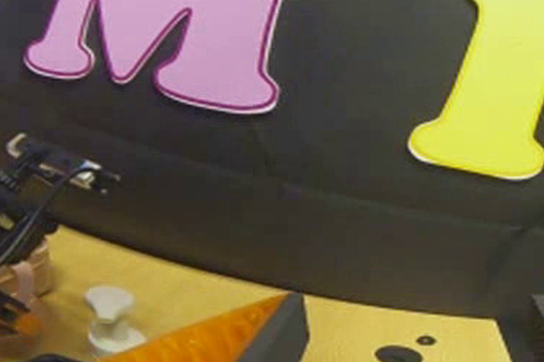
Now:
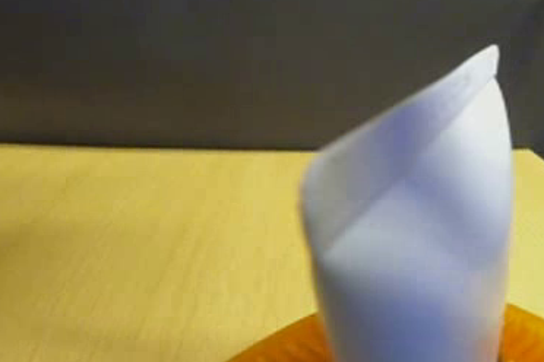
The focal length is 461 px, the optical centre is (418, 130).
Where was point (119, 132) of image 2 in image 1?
[208, 271]
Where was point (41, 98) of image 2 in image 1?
[157, 237]
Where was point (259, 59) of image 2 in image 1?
[312, 251]
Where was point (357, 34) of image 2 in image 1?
[379, 246]
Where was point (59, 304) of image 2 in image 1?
out of view
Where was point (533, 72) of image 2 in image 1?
[505, 280]
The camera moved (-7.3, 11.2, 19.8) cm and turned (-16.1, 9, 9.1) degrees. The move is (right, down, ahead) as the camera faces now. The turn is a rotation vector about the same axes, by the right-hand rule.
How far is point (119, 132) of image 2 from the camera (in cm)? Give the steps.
Match in image 1: (208, 271)
Lens distortion: too large to triangulate
Depth: about 36.9 cm
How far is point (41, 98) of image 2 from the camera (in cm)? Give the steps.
Match in image 1: (157, 237)
Lens distortion: too large to triangulate
Depth: about 32.3 cm
